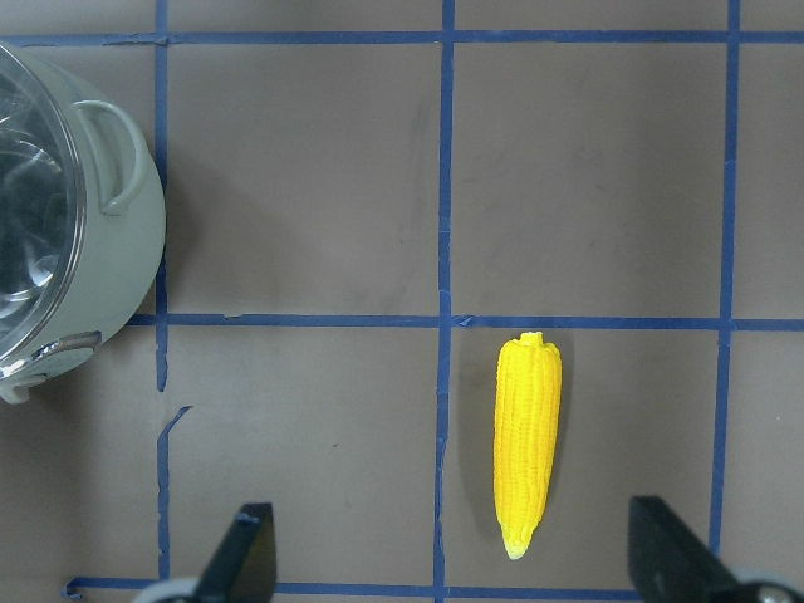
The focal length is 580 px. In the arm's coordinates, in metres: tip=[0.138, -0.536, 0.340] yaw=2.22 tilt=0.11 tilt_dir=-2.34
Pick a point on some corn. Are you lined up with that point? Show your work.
Corn: pixel (529, 367)
Going straight down, the gripper lands at: (429, 374)
Gap right in the picture ≈ 0.076 m
Gap up in the picture ≈ 0.010 m
Picture right, in the arm's axes = (cos(yaw), sin(yaw)) = (cos(2.22), sin(2.22)) = (-0.605, 0.797)
Picture up, in the arm's axes = (-sin(yaw), cos(yaw)) = (-0.797, -0.605)
Move = gap right × picture right + gap up × picture up = 0.076 × (-0.605, 0.797) + 0.010 × (-0.797, -0.605) = (-0.054, 0.055) m
New position = tip + move = (0.138, -0.536) + (-0.054, 0.055) = (0.084, -0.481) m
Distance to move = √((-0.054)² + 0.055²) = 0.077 m
Lined up (within 0.02 m)? 0.077 ≥ 0.02, so no
